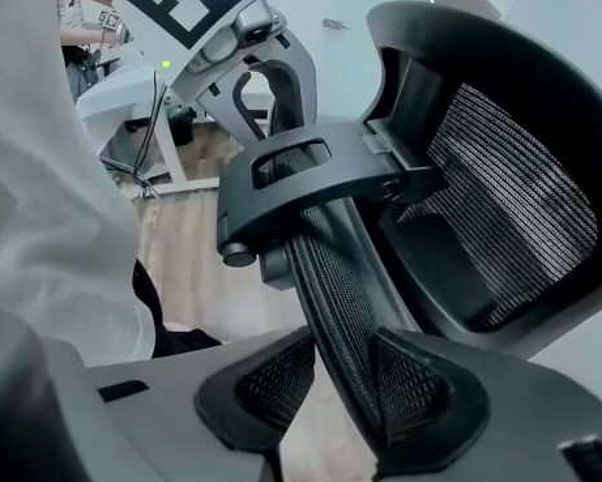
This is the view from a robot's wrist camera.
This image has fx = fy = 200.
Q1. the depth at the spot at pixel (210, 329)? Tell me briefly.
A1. Maybe 785 mm.

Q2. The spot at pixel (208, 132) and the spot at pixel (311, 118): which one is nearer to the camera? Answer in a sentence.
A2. The nearer one is the spot at pixel (311, 118).

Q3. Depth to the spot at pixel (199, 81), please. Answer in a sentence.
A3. The spot at pixel (199, 81) sits about 128 mm away.

